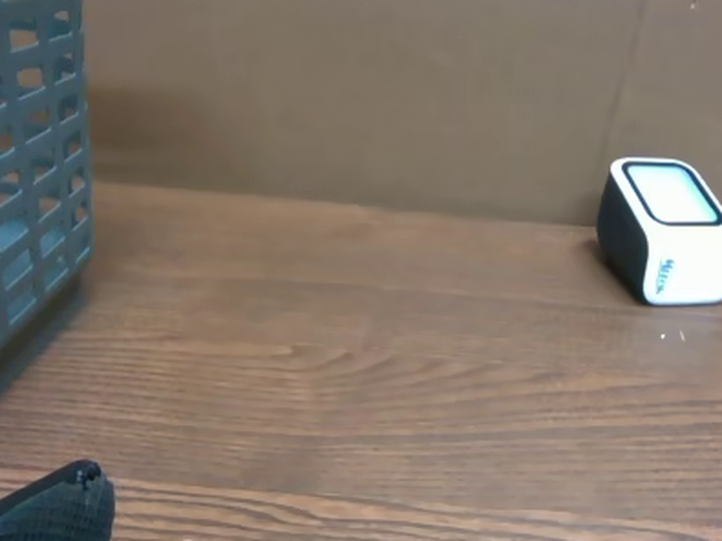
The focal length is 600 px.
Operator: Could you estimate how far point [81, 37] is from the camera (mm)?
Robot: approx. 363 mm
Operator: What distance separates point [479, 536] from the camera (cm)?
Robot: approx. 27.9 cm
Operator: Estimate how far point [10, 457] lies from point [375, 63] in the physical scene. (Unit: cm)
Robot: approx. 43.3 cm
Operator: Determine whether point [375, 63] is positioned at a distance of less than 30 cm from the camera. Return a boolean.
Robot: false
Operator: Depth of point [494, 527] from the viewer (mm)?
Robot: approx. 283 mm
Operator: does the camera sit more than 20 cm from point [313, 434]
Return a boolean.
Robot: true
